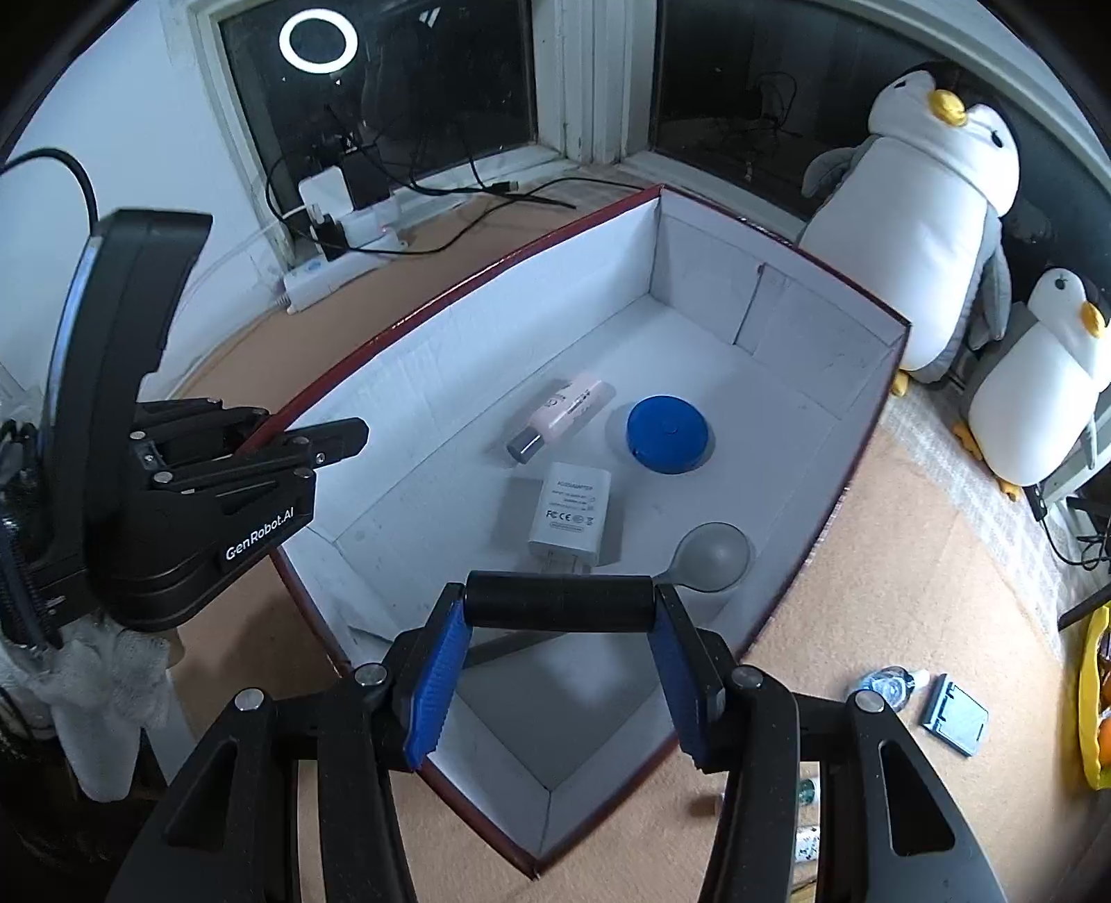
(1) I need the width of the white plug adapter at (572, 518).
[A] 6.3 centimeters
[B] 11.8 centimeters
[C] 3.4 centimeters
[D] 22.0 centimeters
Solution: C
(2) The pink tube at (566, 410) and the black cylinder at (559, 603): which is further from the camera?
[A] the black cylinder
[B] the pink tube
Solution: B
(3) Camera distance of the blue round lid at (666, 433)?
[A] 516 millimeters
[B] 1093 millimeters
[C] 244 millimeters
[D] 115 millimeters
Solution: C
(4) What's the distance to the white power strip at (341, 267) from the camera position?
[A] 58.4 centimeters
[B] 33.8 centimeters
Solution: B
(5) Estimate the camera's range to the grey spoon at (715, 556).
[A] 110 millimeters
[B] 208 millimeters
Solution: B
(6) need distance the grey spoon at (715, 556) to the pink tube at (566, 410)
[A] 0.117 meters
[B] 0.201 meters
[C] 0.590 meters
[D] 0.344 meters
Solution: A
